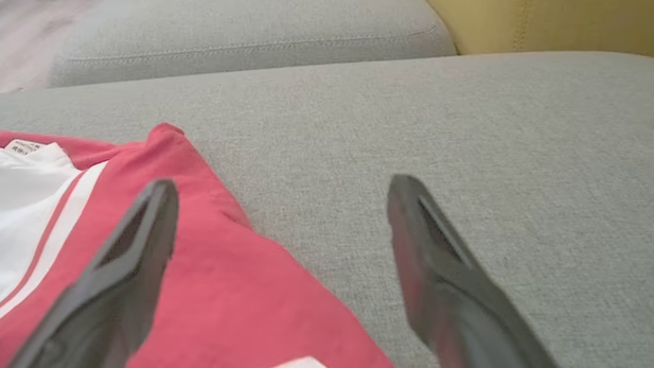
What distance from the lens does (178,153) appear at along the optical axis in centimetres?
28.2

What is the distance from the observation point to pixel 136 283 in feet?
0.270

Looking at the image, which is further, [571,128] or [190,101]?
[190,101]

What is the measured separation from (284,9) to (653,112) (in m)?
0.474

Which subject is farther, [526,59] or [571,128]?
[526,59]

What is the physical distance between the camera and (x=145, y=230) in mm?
90

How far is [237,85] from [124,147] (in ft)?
0.523

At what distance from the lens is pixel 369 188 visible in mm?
298

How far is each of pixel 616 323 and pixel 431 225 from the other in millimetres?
176

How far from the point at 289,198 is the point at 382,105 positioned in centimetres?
13.3

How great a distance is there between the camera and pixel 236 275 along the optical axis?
0.213m

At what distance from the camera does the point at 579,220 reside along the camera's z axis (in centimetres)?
27.9

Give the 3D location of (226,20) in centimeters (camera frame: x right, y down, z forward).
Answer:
(-13.7, -22.2, 68.7)

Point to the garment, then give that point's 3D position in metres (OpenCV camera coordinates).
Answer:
(242, 302), at (-0.033, 0.046, 0.204)

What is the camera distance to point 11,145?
0.285 meters

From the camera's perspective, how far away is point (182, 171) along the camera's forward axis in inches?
10.90

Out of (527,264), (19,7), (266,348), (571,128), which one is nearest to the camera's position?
(266,348)

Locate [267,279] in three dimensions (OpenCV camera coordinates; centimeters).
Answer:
(-2.4, 3.8, 21.0)
